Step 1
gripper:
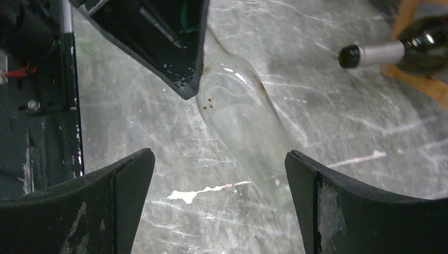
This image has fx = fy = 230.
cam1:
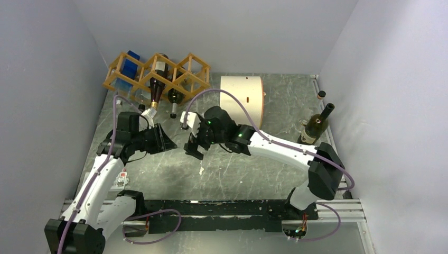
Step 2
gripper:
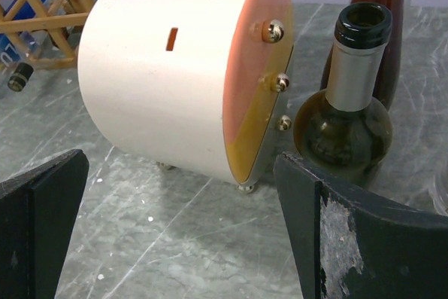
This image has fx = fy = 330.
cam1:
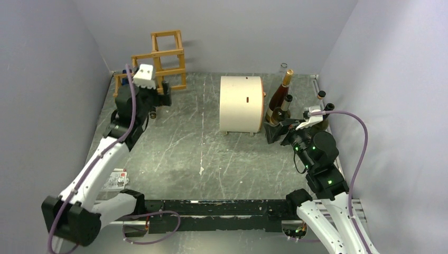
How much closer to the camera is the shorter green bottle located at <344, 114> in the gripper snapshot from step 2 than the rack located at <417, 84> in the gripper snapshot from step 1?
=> 0.089 meters
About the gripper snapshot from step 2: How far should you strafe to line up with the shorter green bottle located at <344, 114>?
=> Right 0.113 meters
